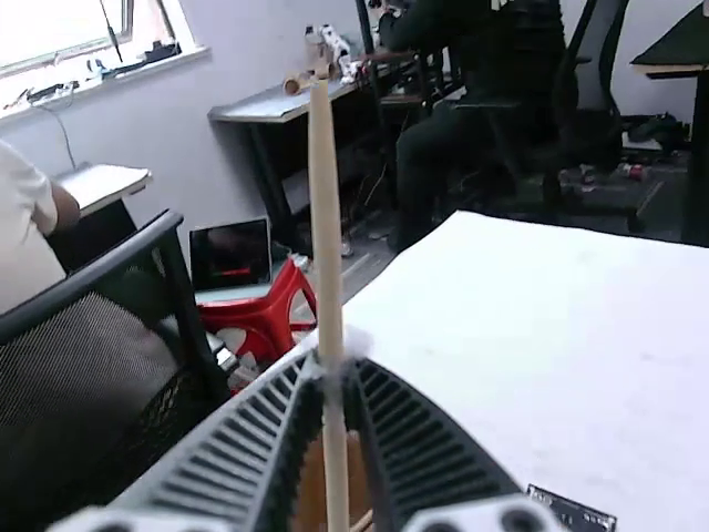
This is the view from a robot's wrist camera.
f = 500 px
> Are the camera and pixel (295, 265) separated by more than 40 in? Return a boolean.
true
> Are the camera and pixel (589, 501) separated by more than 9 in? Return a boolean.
true
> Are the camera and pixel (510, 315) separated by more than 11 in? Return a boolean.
true
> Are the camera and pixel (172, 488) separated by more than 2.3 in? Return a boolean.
true
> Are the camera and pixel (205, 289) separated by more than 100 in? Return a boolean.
false
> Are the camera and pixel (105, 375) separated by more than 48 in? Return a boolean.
false
